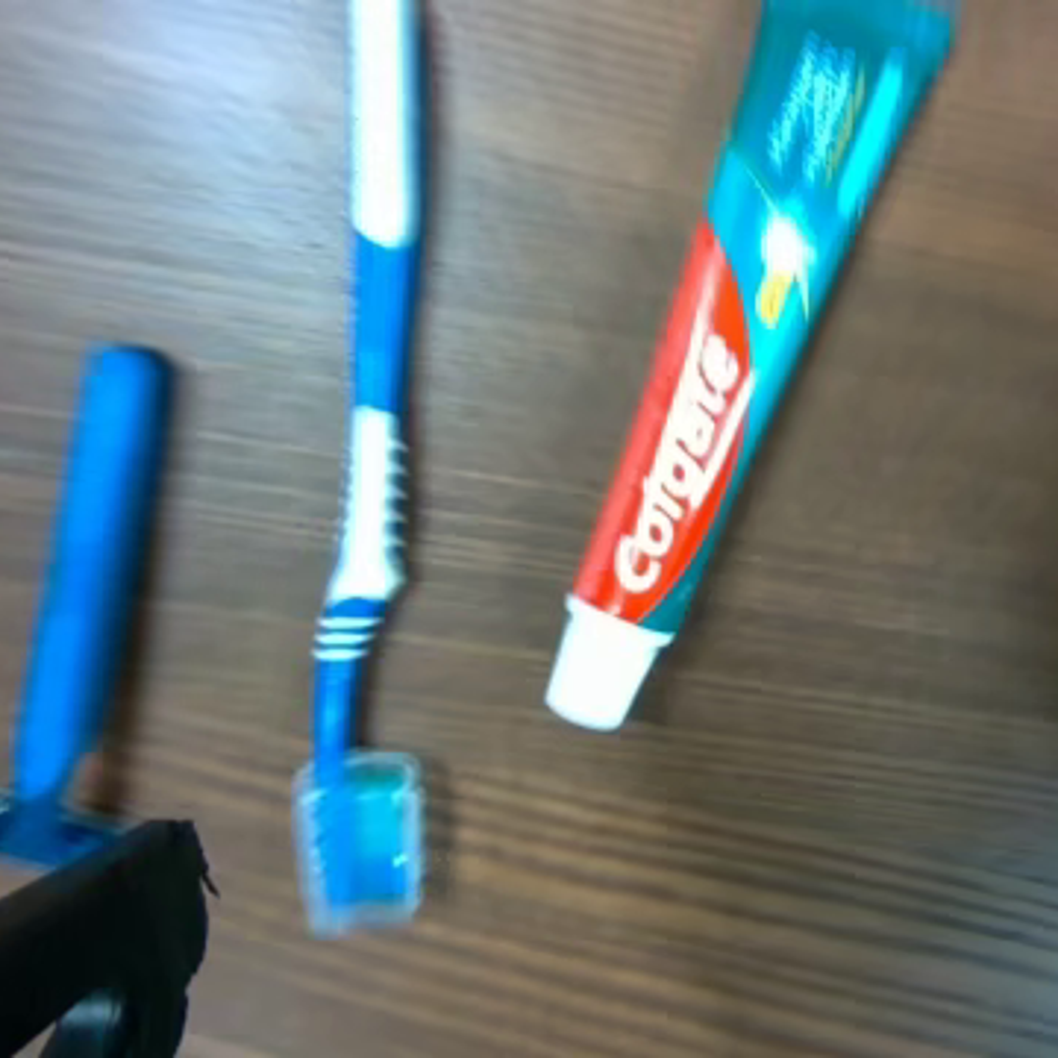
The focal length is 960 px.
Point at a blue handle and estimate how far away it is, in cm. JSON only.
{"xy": [101, 530], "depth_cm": 18.3}
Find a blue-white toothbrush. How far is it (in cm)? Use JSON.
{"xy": [357, 789], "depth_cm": 19.5}
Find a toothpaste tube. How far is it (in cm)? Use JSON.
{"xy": [847, 54], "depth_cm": 16.8}
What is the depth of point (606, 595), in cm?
17.6
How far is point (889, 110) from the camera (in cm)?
17.1
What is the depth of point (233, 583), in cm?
19.7
